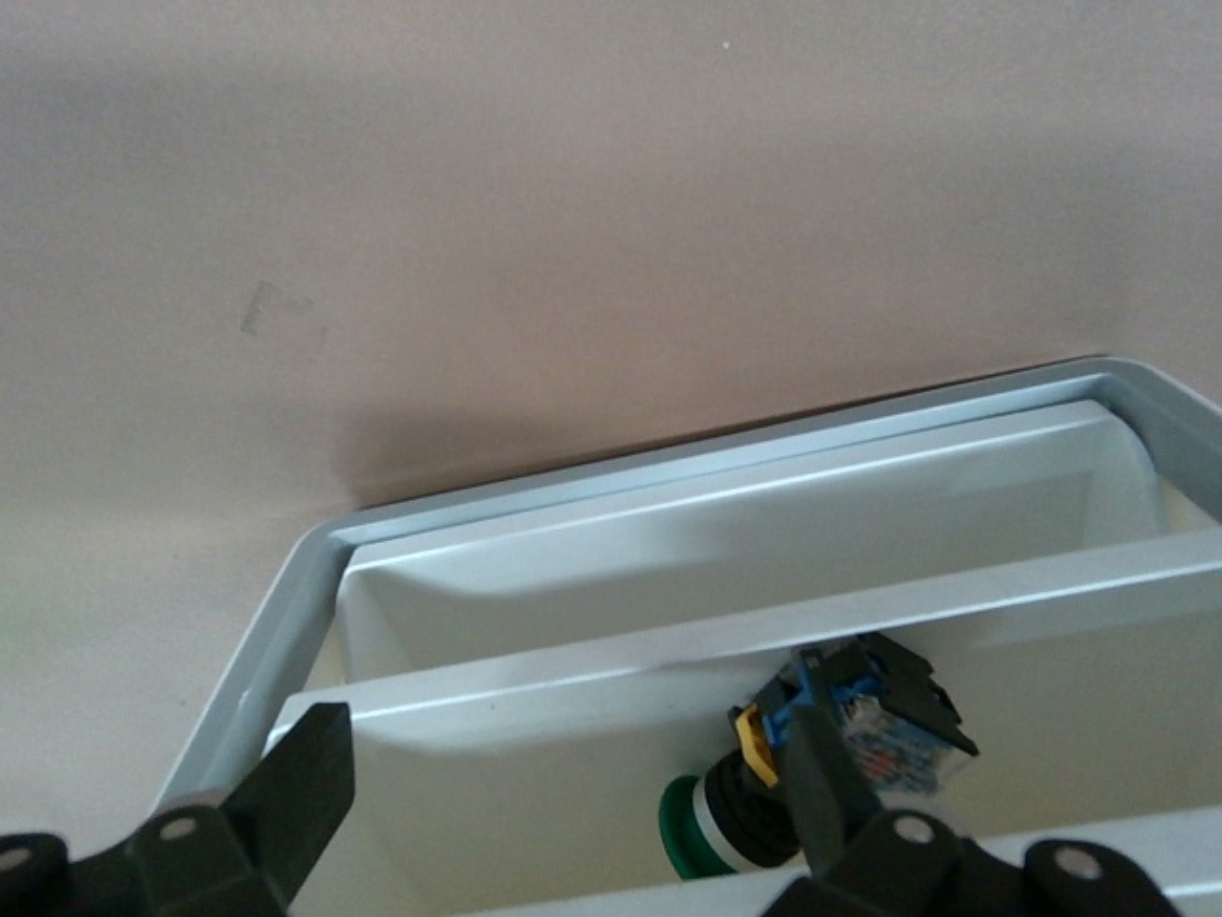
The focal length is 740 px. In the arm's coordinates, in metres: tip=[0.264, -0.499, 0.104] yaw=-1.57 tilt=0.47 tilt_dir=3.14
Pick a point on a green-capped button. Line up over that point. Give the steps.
Green-capped button: at (716, 820)
Where the gripper would land: (575, 662)
Offset right in the image: about 0.035 m
Offset up in the image: about -0.037 m
Image right, in the arm's axes = (cos(yaw), sin(yaw)) = (cos(-1.57), sin(-1.57)) = (0.001, -1.000)
Image up, in the arm's axes = (-sin(yaw), cos(yaw)) = (1.000, 0.001)
Move = offset right * image right + offset up * image up = 0.035 * (0.001, -1.000) + (-0.037) * (1.000, 0.001) = (-0.037, -0.035) m
Goal = tip + move = (0.264, -0.499) + (-0.037, -0.035) = (0.227, -0.534) m
Length of the move = sqrt((-0.037)^2 + (-0.035)^2) = 0.051 m
Lined up already (within 0.02 m)? 0.051 >= 0.02, so no
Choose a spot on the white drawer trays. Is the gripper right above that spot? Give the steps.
White drawer trays: at (575, 574)
Where the gripper would land: (575, 662)
Offset right in the image: about -0.004 m
Offset up in the image: about -0.025 m (measured parallel to the ground, though from here the point appears above the landing spot)
Image right, in the arm's axes = (cos(yaw), sin(yaw)) = (cos(-1.57), sin(-1.57)) = (0.001, -1.000)
Image up, in the arm's axes = (-sin(yaw), cos(yaw)) = (1.000, 0.001)
Move = offset right * image right + offset up * image up = -0.004 * (0.001, -1.000) + (-0.025) * (1.000, 0.001) = (-0.025, 0.004) m
Goal = tip + move = (0.264, -0.499) + (-0.025, 0.004) = (0.239, -0.495) m
Length of the move = sqrt((-0.025)^2 + 0.004^2) = 0.025 m
Lined up (within 0.02 m)? 0.025 >= 0.02, so no
